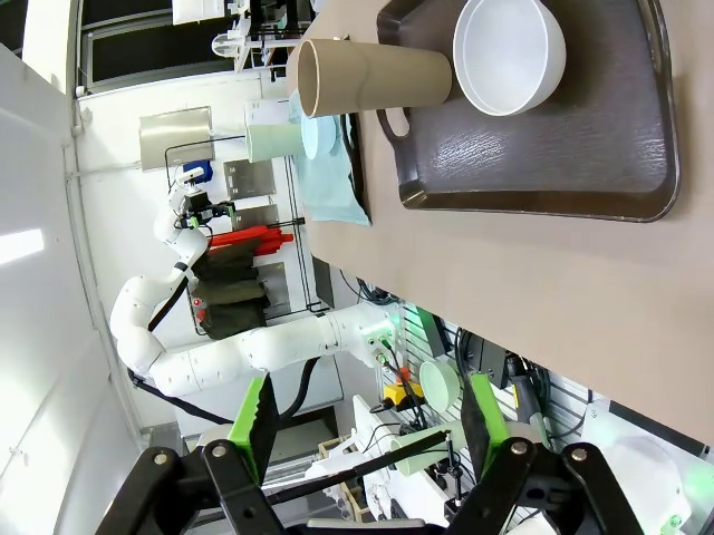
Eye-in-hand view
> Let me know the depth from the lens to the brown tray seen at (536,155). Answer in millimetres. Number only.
371
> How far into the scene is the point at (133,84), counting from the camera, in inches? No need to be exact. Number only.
144
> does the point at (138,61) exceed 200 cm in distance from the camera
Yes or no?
Yes
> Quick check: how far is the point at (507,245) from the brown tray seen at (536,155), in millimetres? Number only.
126
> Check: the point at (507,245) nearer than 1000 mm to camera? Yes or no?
Yes
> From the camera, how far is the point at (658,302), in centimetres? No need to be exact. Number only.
27
